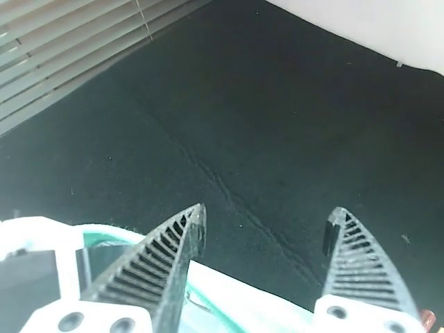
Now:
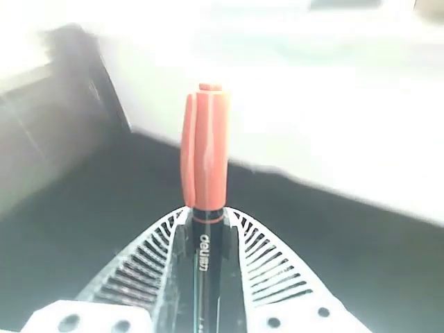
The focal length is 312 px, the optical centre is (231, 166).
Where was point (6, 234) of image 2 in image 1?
[72, 98]
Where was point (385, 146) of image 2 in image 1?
out of view
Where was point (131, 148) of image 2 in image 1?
[205, 11]
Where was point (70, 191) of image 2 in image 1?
[137, 57]
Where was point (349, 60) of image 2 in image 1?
out of view
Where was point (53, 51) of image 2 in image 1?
out of view
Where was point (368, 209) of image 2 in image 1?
out of view
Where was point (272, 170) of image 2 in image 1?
[390, 57]
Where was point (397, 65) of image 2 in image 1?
out of view
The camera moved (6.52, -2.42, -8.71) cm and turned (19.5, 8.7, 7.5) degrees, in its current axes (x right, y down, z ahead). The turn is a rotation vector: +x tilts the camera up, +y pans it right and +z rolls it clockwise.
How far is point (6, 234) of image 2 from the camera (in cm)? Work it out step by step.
Match in image 1: (72, 98)
Lens distortion: small
Corrected for the turn = (72, 98) rotated by (-19.5, -8.7, -7.5) degrees = (6, 231)
Shift in y = 231 - 234 = -3 px, too small to triangulate
Depth by eye: about 58.3 cm
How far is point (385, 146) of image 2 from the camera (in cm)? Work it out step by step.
Match in image 1: out of view, so can't triangulate
Depth by eye: about 44.2 cm
